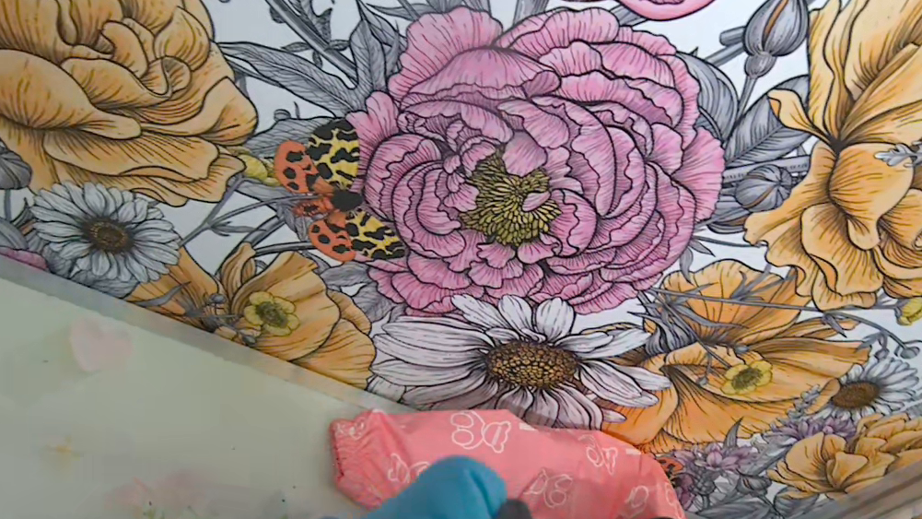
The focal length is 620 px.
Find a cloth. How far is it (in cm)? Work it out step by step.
Pixel: (591, 489)
Edge pixels: (332, 437), (683, 512)
Size in pixels = sqrt((683 - 332)^2 + (512 - 437)^2) = 359 px
Physical size ≈ 41.4 cm
Depth = focal length * physical size / size in pixels = 620 * 41.4 / 359 = 71.5 cm
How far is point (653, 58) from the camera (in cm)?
48.1
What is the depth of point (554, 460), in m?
0.697
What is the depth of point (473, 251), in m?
0.604
